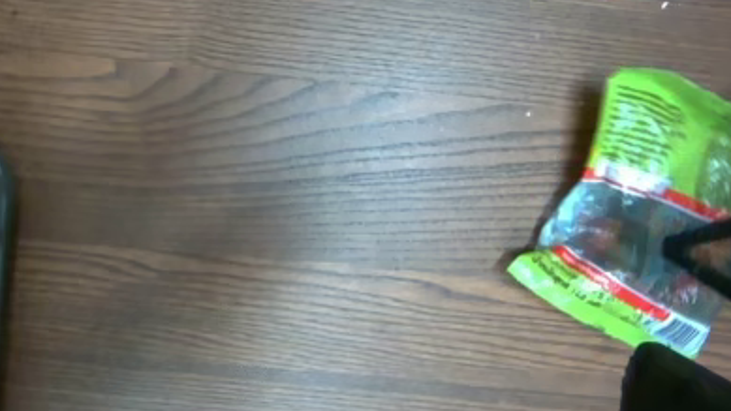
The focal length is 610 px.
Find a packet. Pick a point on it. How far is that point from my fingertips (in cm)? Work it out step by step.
Where the fingertips would meet: at (288, 377), depth ~ 9.5 cm
Packet: at (688, 149), depth ~ 39.1 cm
Ahead = object depth - fingertip depth = 39.1 - 9.5 = 29.6 cm
Right of the fingertips ~ 25.6 cm
Down from the fingertips ~ -4.2 cm
Straight-line distance = sqrt(ahead**2 + right**2 + down**2) = sqrt(29.6**2 + 25.6**2 + (-4.2)**2) = 39.4 cm
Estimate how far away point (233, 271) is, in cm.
40.7
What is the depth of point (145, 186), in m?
0.40
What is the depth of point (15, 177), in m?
0.40
